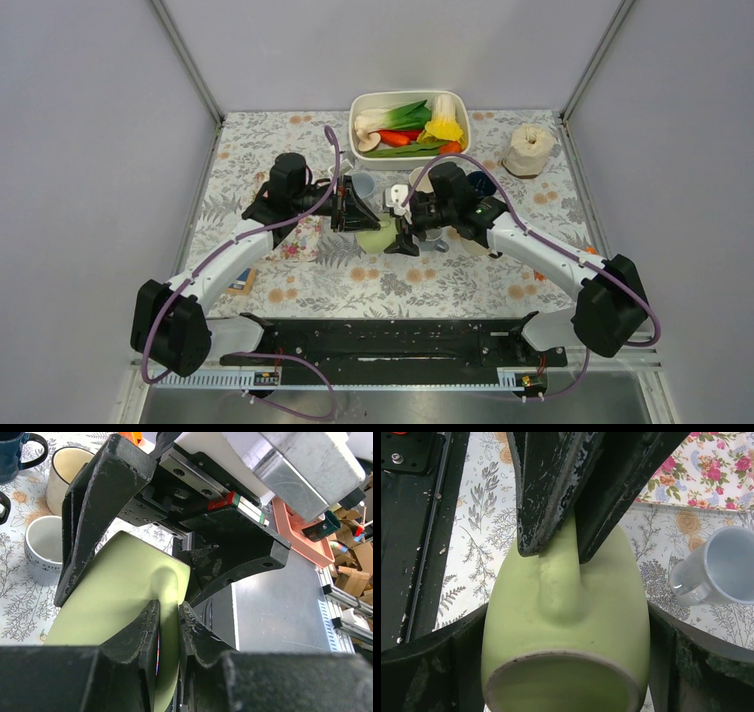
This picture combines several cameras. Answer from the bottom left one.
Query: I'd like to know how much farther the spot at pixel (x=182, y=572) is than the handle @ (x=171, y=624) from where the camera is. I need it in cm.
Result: 3.1 centimetres
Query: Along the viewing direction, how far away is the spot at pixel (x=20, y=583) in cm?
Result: 32.5 centimetres
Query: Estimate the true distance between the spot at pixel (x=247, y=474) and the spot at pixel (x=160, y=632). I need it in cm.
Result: 9.2 centimetres
